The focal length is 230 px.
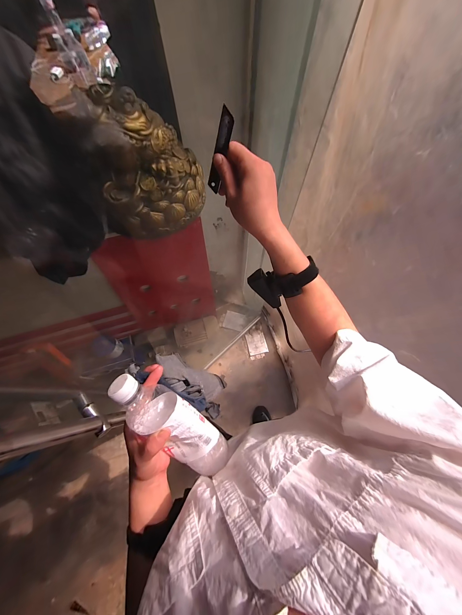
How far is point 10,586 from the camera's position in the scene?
120.7 cm

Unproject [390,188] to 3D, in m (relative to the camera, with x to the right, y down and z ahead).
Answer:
(0.289, -0.214, 0.415)

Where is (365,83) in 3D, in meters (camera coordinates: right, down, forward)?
(0.241, -0.402, 0.413)

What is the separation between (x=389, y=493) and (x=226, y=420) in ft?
4.58

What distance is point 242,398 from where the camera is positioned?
148.1cm

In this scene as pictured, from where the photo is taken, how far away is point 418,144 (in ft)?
1.15

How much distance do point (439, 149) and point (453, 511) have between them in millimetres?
422

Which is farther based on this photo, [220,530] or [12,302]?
[12,302]

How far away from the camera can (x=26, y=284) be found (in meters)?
1.73

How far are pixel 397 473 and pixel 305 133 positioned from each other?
30.65 inches

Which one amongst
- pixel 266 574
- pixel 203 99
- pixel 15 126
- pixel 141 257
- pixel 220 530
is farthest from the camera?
pixel 141 257

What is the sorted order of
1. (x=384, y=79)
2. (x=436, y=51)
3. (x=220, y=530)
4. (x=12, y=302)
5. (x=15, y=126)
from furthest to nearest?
(x=12, y=302) → (x=15, y=126) → (x=384, y=79) → (x=436, y=51) → (x=220, y=530)

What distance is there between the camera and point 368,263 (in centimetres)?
51.5

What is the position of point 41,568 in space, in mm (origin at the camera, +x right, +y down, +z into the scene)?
(-1017, 1402, 1234)

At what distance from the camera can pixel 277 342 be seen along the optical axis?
5.213ft

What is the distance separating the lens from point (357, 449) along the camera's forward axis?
0.857ft

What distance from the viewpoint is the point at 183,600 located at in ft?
0.63

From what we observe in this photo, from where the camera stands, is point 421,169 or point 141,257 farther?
point 141,257

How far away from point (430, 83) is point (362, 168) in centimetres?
15.3

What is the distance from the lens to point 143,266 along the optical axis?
147.7 cm

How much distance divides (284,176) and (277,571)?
3.074 feet

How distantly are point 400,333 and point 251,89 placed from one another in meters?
0.72

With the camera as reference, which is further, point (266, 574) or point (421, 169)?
point (421, 169)
